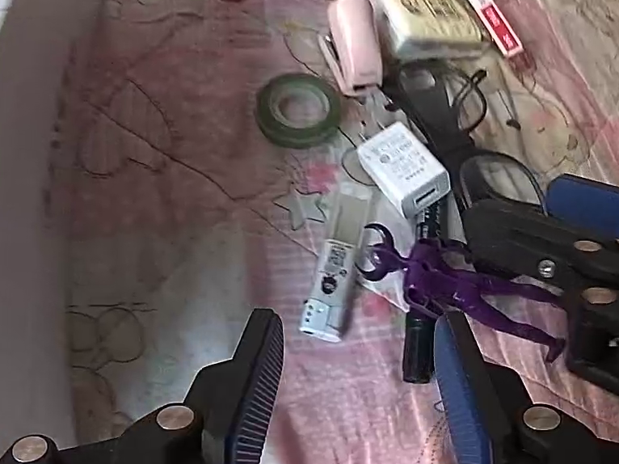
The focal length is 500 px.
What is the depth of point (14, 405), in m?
0.124
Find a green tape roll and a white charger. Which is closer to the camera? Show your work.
Green tape roll: pixel (299, 111), depth ~ 28.3 cm
White charger: pixel (402, 169), depth ~ 25.0 cm
Depths: 25.0 < 28.3
Closer: white charger
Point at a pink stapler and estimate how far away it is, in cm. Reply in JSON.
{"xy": [355, 40], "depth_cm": 27.8}
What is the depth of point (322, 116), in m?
0.286
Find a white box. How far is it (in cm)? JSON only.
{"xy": [26, 99], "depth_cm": 15.9}
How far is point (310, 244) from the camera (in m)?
0.247
